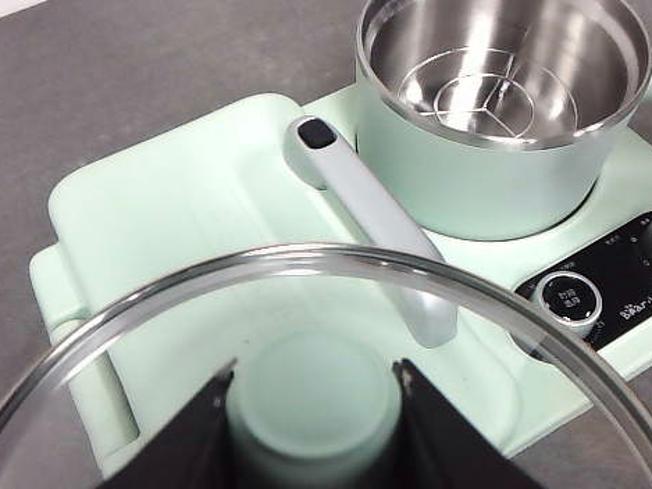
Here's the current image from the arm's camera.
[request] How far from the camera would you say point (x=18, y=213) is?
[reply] around 18.5 in
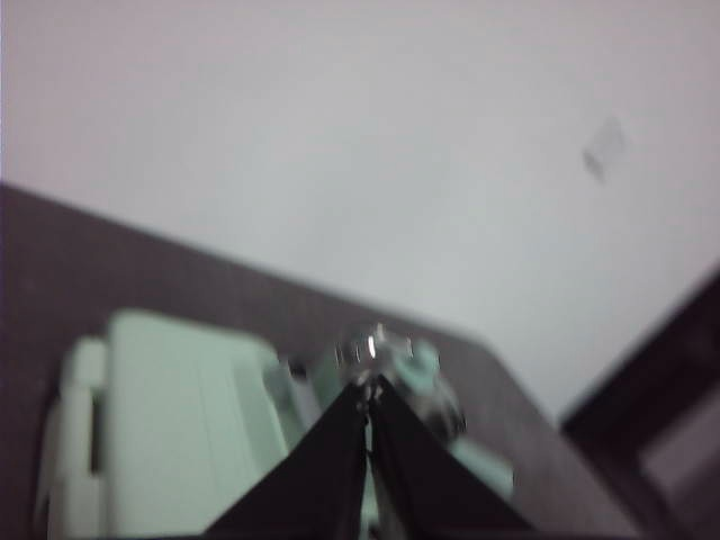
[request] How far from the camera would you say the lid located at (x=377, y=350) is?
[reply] around 21.9 in
